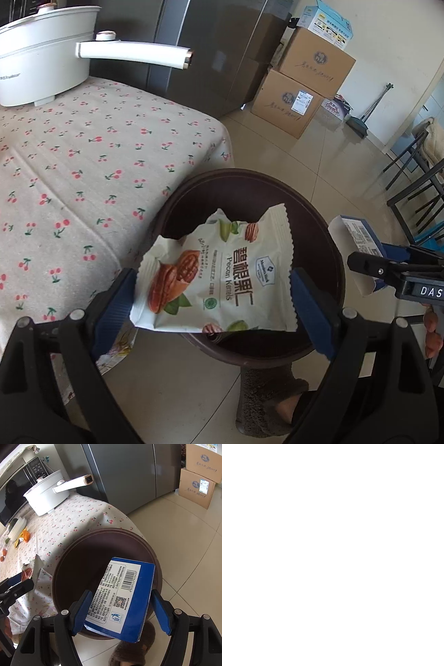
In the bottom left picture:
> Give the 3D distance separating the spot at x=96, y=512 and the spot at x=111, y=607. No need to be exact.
~27 cm
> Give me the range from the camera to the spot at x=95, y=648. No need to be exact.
~35 cm
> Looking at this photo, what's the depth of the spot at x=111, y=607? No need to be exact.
~9 cm
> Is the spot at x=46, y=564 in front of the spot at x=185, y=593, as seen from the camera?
yep
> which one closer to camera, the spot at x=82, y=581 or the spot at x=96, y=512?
the spot at x=96, y=512
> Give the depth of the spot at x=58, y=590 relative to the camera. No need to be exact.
~24 cm
